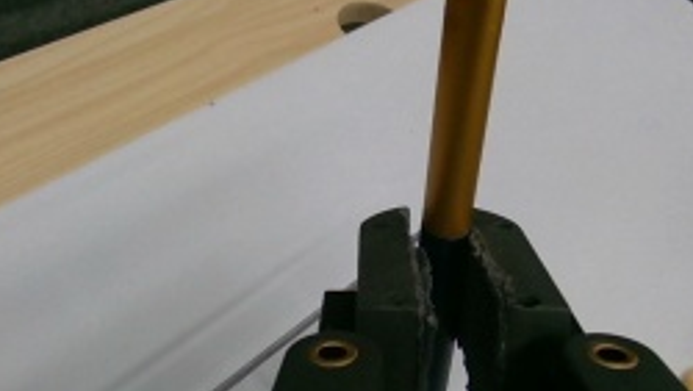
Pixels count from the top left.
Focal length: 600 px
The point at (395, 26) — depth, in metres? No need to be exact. Estimated at 0.38 metres.
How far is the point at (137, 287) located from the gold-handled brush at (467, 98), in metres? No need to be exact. Straight line: 0.20 metres.
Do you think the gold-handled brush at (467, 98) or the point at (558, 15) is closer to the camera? The gold-handled brush at (467, 98) sits closer.
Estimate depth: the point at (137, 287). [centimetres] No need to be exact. 25 centimetres or so.
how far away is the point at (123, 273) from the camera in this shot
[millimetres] Around 249 millimetres.
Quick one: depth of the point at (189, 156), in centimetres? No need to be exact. The camera is 29 centimetres from the point at (189, 156).
